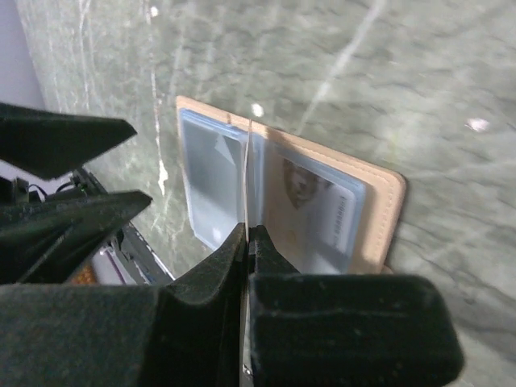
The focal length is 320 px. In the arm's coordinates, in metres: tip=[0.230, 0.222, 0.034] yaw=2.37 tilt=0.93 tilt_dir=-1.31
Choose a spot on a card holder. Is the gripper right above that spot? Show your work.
Card holder: pixel (326, 205)
Going straight down, the gripper lands at: (289, 212)
Offset right in the picture ≈ 0.023 m
Offset up in the picture ≈ 0.014 m
Picture right, in the arm's axes = (cos(yaw), sin(yaw)) = (cos(2.37), sin(2.37)) = (-0.717, 0.697)
Picture up, in the arm's axes = (-sin(yaw), cos(yaw)) = (-0.697, -0.717)
Move = offset right · picture right + offset up · picture up = 0.023 · (-0.717, 0.697) + 0.014 · (-0.697, -0.717) = (-0.026, 0.006) m
New position = tip + move = (0.230, 0.222) + (-0.026, 0.006) = (0.204, 0.228) m
Length of the move = √((-0.026)² + 0.006²) = 0.027 m
Lined up (within 0.02 m)? 0.027 ≥ 0.02, so no
